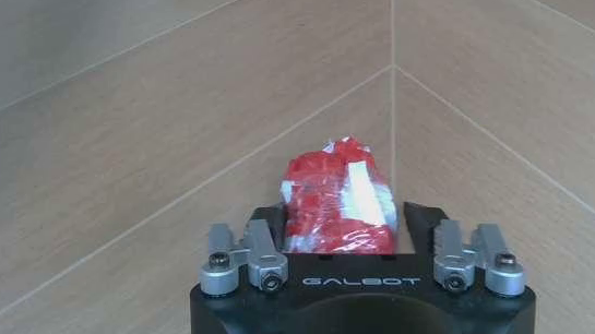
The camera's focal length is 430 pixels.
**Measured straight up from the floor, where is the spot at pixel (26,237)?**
Around 0.0 inches.

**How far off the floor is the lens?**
Around 8.3 inches.

